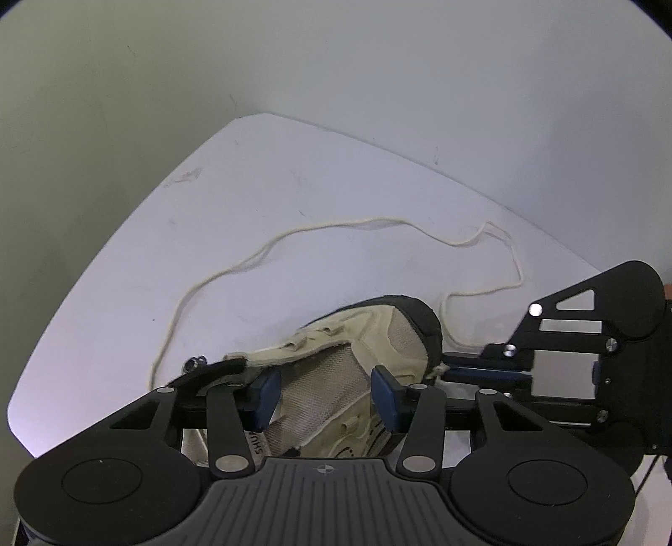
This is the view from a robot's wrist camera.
How far away does the point at (270, 279) sit from the point where this was shot (cm)? I'd say 24.8 centimeters.
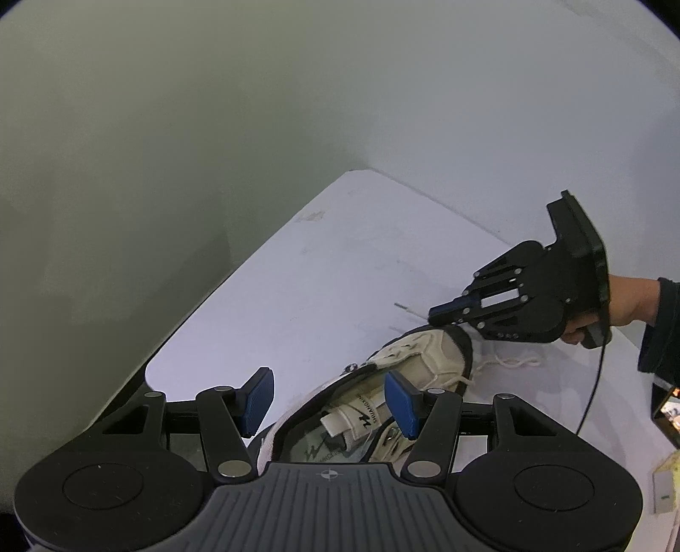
How far away does the point at (318, 254) sit from the point where this was shot (cm)? I'd say 45.1 centimeters.
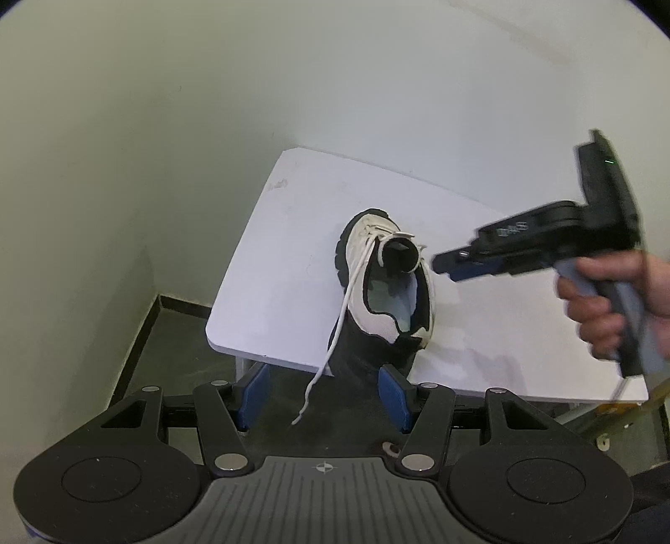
How far away does the point at (357, 412) sit from the point where this was shot (cm)? I'd say 105.4 centimeters.
